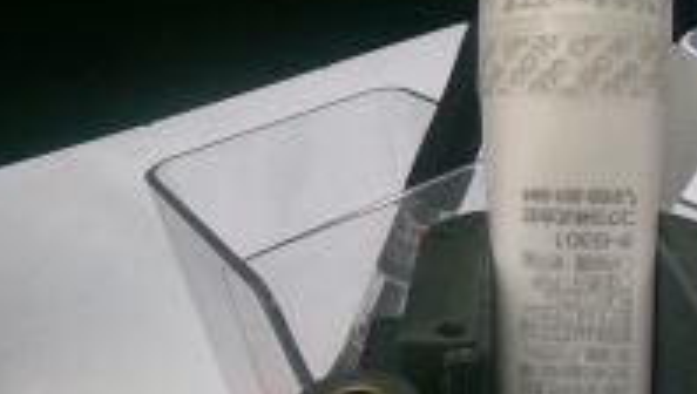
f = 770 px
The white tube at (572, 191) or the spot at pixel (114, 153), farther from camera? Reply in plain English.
For the white tube at (572, 191) versus the spot at pixel (114, 153), the deeper object is the spot at pixel (114, 153).
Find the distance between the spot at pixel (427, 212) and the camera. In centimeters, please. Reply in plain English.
Looking through the camera, the spot at pixel (427, 212) is about 15.1cm away.
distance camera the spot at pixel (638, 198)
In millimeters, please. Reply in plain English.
From where the picture was taken, the spot at pixel (638, 198) is about 76mm away.
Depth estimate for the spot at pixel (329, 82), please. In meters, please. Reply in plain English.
In camera coordinates, the spot at pixel (329, 82) has a depth of 0.526m.
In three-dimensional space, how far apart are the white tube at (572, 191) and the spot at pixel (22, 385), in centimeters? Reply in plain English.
The white tube at (572, 191) and the spot at pixel (22, 385) are 25.4cm apart.
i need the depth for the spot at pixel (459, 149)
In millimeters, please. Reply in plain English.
Along the camera's viewing axis, the spot at pixel (459, 149) is 152mm out.
